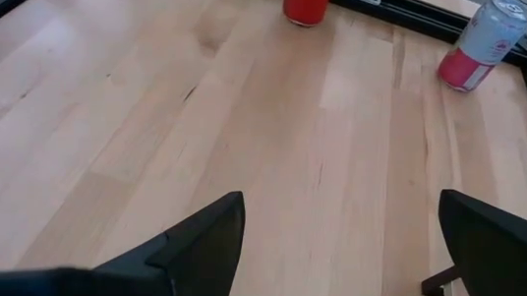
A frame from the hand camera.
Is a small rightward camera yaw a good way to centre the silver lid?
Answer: Yes
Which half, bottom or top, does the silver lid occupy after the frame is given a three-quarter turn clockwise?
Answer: Top
